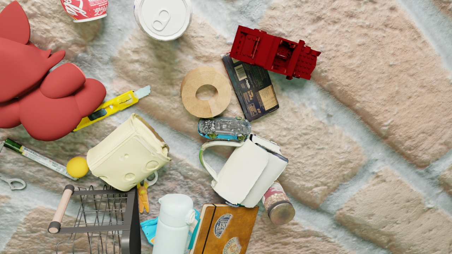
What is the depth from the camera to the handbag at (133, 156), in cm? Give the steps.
Edge pixels: (93, 175), (151, 126)
Physical size parallel to the image plane ≈ 14.3 cm
Size in pixels = sqrt((151 - 93)^2 + (175 - 126)^2) = 76 px
Focal length ≈ 320 px
Depth = focal length * physical size / size in pixels = 320 * 14.3 / 76 = 60.2 cm
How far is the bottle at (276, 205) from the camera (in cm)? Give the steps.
Edge pixels: (268, 188), (288, 222)
Physical size parallel to the image plane ≈ 8.8 cm
Size in pixels = sqrt((288 - 268)^2 + (222 - 188)^2) = 39 px
Depth = focal length * physical size / size in pixels = 320 * 8.8 / 39 = 72.2 cm
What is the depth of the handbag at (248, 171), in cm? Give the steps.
Edge pixels: (199, 159), (287, 159)
Physical size parallel to the image plane ≈ 18.4 cm
Size in pixels = 287 - 199 = 88 px
Depth = focal length * physical size / size in pixels = 320 * 18.4 / 88 = 66.9 cm
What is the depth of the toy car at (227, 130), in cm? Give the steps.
Edge pixels: (197, 128), (251, 128)
Physical size parallel to the image plane ≈ 10.6 cm
Size in pixels = 251 - 197 = 54 px
Depth = focal length * physical size / size in pixels = 320 * 10.6 / 54 = 62.8 cm
